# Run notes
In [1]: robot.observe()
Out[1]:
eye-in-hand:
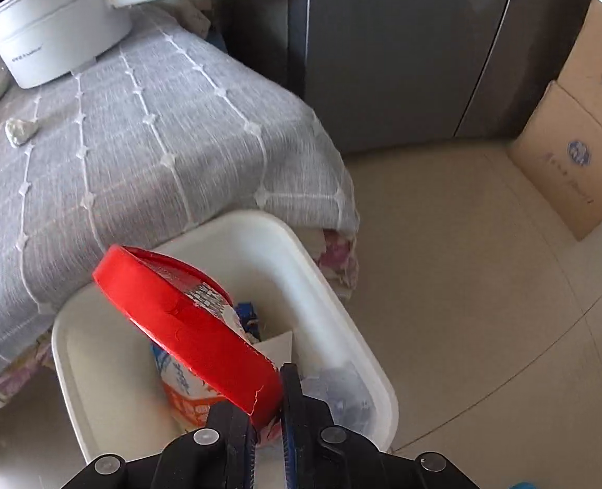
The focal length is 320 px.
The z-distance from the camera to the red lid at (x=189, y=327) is 7.4cm.
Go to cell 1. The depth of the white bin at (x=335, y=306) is 22.5cm.
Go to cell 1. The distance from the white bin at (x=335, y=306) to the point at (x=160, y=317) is 16.5cm.
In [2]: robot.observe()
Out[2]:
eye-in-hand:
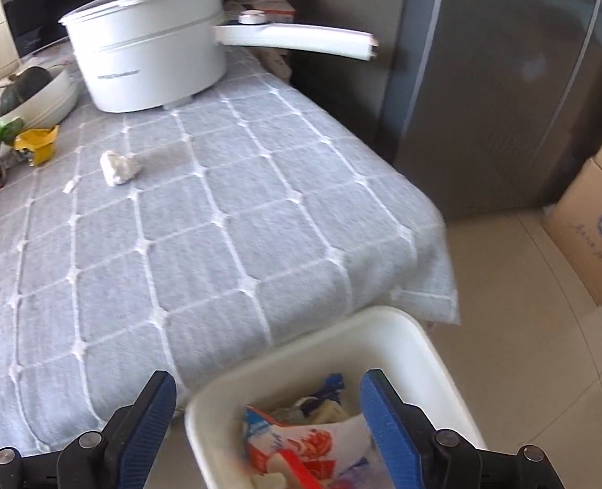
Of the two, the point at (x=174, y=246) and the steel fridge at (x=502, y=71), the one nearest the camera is the point at (x=174, y=246).
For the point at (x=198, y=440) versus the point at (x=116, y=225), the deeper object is the point at (x=116, y=225).
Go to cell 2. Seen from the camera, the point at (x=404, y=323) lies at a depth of 27.9cm.
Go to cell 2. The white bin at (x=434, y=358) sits 25.8cm from the camera.
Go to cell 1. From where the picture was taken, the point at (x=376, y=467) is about 5.8cm away.
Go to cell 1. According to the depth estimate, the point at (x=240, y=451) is 6.5cm from the camera.
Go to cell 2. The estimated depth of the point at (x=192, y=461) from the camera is 38.2cm.
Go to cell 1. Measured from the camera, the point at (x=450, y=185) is 66.3cm away.
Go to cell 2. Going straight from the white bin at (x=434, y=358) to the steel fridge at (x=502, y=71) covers 45.6cm.
